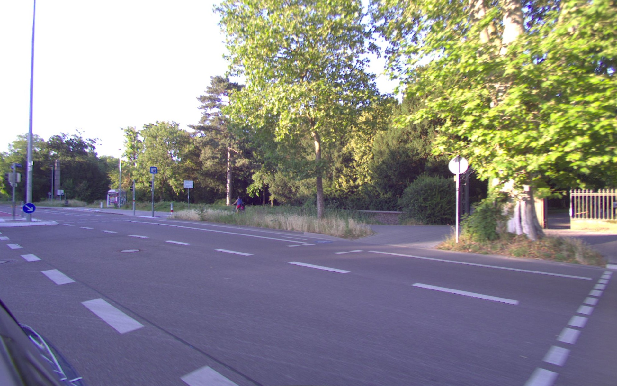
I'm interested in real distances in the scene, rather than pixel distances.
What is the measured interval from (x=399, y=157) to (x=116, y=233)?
23.9m

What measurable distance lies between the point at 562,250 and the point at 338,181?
29.9 meters

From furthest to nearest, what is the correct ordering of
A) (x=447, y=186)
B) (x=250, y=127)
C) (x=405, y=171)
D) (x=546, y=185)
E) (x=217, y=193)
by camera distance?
(x=217, y=193), (x=405, y=171), (x=447, y=186), (x=250, y=127), (x=546, y=185)

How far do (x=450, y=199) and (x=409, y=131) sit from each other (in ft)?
30.5

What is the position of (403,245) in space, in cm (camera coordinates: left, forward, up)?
(-360, 1160, -190)

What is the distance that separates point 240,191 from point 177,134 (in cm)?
1863

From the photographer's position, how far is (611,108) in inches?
289

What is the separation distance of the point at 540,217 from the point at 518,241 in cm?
135

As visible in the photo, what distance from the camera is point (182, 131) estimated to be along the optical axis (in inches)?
2545

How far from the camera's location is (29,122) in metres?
18.2

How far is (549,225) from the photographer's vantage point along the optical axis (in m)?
9.75

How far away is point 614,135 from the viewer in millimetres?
7605

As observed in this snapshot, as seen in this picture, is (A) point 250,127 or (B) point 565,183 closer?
(B) point 565,183

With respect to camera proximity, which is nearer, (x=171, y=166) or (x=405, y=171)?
(x=405, y=171)

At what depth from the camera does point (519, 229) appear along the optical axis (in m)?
10.2

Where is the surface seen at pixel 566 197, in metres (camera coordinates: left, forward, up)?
(-7.69, 9.40, -0.14)

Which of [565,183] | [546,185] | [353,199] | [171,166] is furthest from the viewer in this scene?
[171,166]

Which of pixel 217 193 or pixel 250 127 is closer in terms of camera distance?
pixel 250 127

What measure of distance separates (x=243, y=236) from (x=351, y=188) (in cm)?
2499

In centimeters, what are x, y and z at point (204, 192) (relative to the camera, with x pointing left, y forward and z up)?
(2223, 7197, -14)

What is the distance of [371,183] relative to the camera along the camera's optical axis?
37431 millimetres

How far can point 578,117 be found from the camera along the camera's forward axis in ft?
24.8

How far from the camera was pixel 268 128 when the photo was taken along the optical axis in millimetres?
17521
